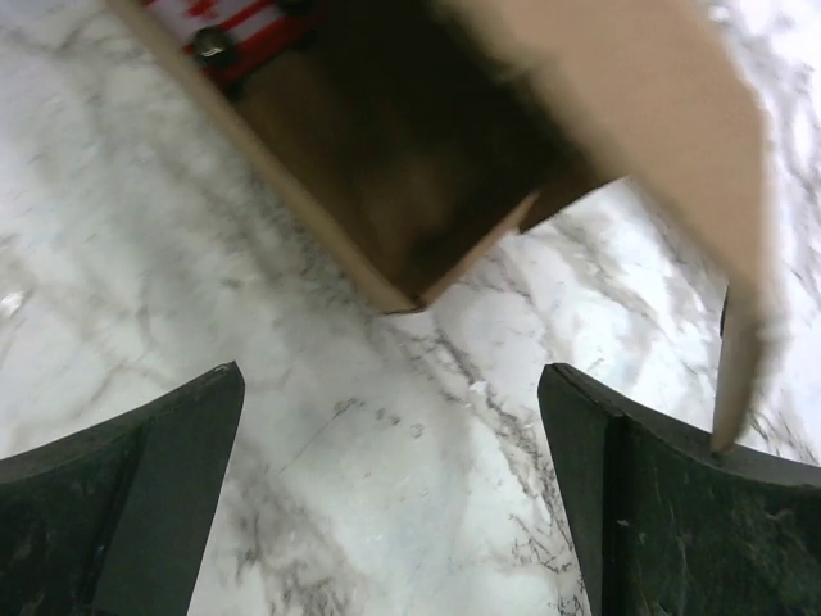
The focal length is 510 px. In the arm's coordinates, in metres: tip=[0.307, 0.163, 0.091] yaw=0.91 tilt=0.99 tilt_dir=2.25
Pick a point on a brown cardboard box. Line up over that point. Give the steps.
Brown cardboard box: at (440, 125)
Going straight down, the gripper lands at: (335, 364)
Error right in the image ≈ 0.048 m
Error up in the image ≈ 0.112 m
Image right, in the arm's axes = (cos(yaw), sin(yaw)) = (cos(0.91), sin(0.91)) = (0.614, 0.790)
Image up, in the arm's axes = (-sin(yaw), cos(yaw)) = (-0.790, 0.614)
Move = error right × image right + error up × image up = 0.048 × (0.614, 0.790) + 0.112 × (-0.790, 0.614) = (-0.059, 0.107) m
Goal = tip + move = (0.307, 0.163) + (-0.059, 0.107) = (0.248, 0.270) m
Length of the move = √((-0.059)² + 0.107²) = 0.122 m
Lined up before moving (within 0.02 m)? 0.122 ≥ 0.02, so no
